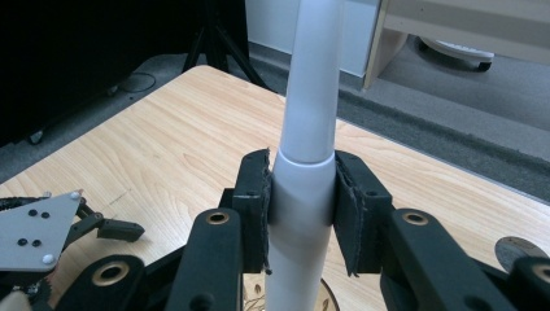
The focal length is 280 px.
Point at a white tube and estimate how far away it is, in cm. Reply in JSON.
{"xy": [304, 170], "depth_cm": 8.3}
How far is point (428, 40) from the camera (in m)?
1.511
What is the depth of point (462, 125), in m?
1.222
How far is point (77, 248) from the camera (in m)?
0.300
